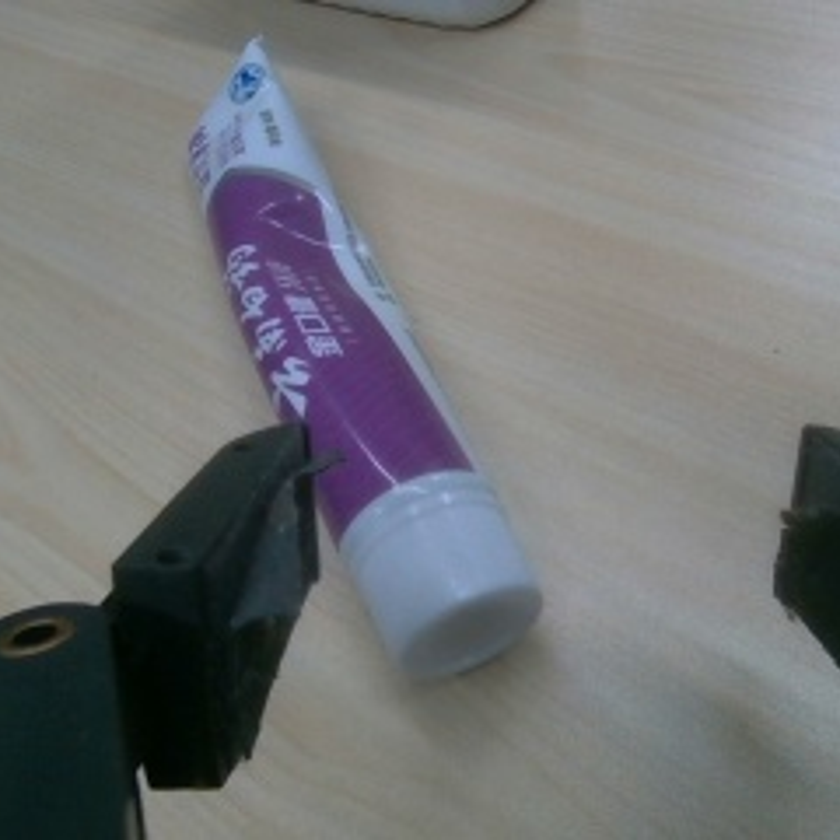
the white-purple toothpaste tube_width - 3.1 cm
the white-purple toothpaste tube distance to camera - 12.3 cm
